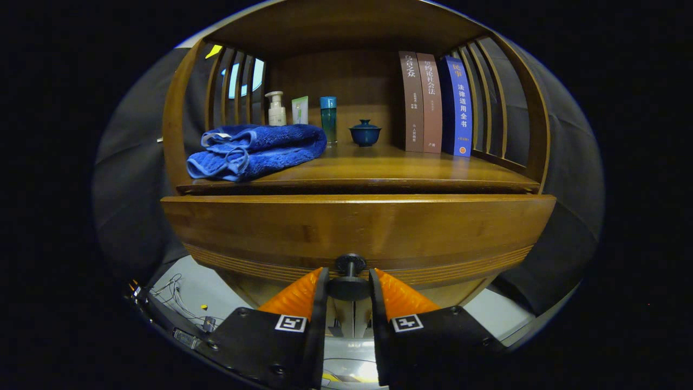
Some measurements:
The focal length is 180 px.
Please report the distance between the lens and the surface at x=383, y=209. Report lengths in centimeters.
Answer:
12.3
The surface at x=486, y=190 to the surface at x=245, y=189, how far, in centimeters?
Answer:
25.5
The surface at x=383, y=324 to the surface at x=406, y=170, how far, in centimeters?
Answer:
16.0
